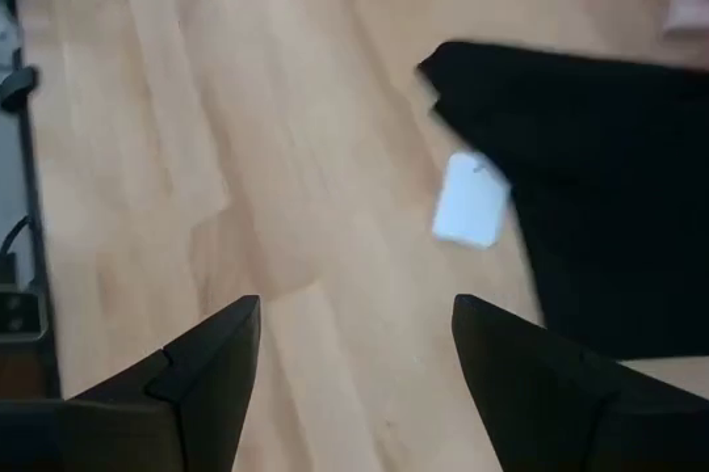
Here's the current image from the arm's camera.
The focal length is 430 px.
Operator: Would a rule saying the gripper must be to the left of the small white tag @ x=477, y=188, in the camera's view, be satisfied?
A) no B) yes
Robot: B
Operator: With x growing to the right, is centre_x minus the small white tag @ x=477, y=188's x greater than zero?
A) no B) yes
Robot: A
